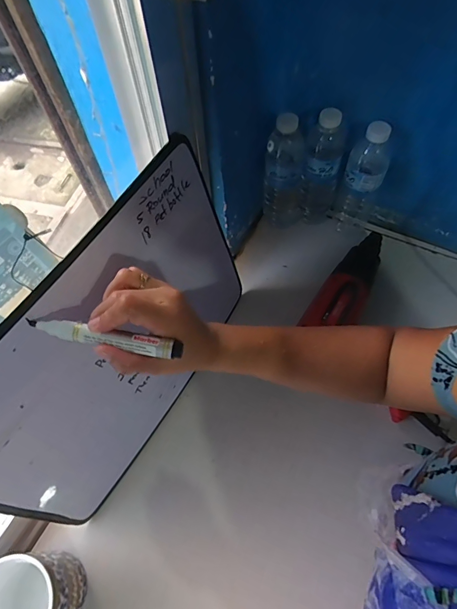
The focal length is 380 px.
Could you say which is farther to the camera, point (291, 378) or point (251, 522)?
point (251, 522)

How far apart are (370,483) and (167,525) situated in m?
0.270

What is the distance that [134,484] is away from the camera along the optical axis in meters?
0.498

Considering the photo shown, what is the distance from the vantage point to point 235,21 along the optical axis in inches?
18.70

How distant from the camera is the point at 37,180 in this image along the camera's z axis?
2.106 m

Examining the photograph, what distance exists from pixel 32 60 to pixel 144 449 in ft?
1.783

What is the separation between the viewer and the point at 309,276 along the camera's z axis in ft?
2.125

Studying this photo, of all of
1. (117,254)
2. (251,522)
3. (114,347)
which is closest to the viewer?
(114,347)

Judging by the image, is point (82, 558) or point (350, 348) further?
point (82, 558)

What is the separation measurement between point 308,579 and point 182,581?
0.149 m

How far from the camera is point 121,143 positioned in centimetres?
55.4

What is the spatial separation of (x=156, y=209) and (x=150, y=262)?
0.191 ft

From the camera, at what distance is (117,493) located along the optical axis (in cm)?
49.0

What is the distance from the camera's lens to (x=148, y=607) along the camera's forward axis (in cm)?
43.6

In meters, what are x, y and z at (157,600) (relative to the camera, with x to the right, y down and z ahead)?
(-0.081, 0.341, 0.438)

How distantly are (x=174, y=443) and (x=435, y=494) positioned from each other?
0.346m

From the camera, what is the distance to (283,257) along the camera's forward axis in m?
0.669

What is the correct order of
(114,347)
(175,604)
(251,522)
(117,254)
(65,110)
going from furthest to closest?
(65,110)
(251,522)
(175,604)
(117,254)
(114,347)

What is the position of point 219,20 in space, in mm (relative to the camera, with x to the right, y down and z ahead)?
(-12, -356, 478)

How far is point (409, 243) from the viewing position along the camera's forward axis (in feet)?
2.190

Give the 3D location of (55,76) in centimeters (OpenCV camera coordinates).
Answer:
(-23.5, -30.9, 51.7)

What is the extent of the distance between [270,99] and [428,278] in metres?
0.385

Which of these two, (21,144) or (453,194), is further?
(21,144)
